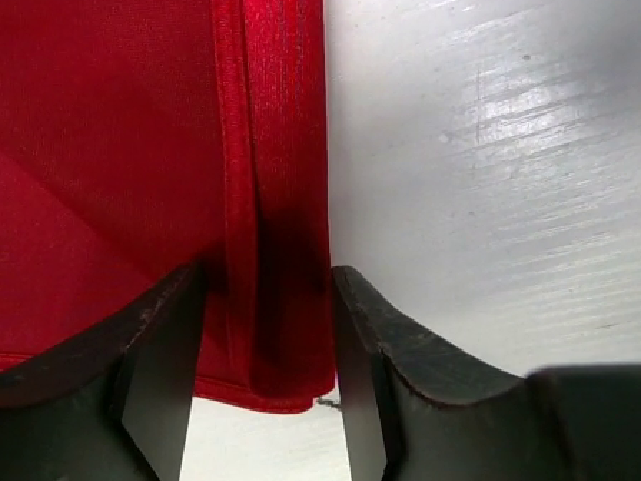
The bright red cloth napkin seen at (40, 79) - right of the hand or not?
No
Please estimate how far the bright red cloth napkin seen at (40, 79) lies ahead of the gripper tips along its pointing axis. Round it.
4 cm
